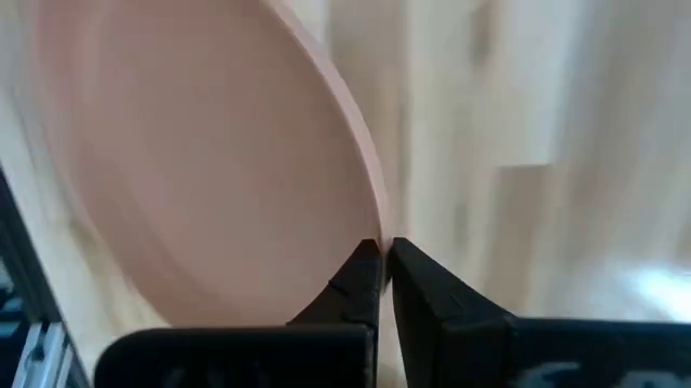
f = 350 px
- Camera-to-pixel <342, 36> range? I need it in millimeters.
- It's roughly 178 mm from the lens.
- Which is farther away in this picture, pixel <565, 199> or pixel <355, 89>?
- Pixel <565, 199> is further.
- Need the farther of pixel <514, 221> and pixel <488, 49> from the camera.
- Pixel <514, 221> is further.
